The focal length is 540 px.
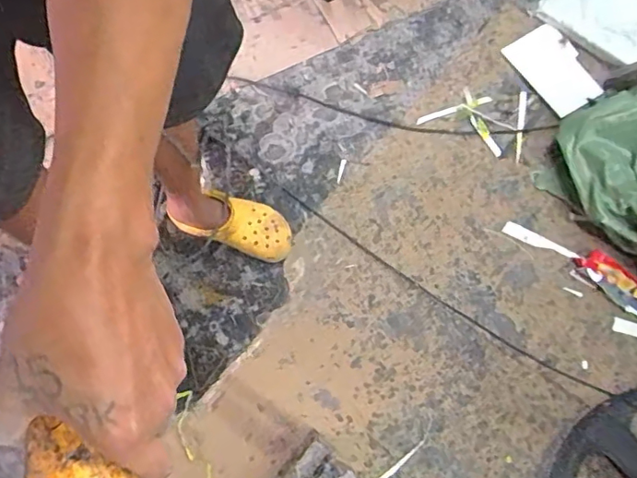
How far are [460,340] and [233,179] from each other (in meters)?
0.580

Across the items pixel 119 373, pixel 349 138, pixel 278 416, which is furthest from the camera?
pixel 349 138

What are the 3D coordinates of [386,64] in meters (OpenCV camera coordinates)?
(0.162, -0.413, 1.268)

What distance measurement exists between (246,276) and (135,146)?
2.868 feet

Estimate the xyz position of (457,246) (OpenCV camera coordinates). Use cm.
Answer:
(30.1, 1.7, 115.5)

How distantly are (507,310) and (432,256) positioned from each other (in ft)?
0.623

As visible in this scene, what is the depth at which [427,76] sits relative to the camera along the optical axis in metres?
1.261

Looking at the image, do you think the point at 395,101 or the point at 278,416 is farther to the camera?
the point at 395,101

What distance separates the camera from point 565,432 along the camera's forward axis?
3.448 feet

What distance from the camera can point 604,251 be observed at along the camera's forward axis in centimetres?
112.7

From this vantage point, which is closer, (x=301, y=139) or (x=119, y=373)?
(x=119, y=373)

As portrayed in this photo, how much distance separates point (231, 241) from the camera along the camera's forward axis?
1.119 meters

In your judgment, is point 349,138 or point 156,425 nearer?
point 156,425

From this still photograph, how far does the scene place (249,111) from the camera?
1.237 metres

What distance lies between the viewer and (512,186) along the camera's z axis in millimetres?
1207

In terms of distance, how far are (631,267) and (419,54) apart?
26.25 inches

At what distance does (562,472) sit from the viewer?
102.2cm

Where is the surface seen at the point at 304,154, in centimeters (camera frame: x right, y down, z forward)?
(-3.1, -19.1, 121.5)

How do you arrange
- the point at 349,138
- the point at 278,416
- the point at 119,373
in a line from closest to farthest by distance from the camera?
the point at 119,373 → the point at 278,416 → the point at 349,138

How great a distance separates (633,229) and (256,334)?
30.70 inches

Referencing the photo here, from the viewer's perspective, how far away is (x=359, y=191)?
1.181 metres

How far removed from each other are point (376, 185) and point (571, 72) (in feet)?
1.945

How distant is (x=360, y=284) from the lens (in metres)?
1.129
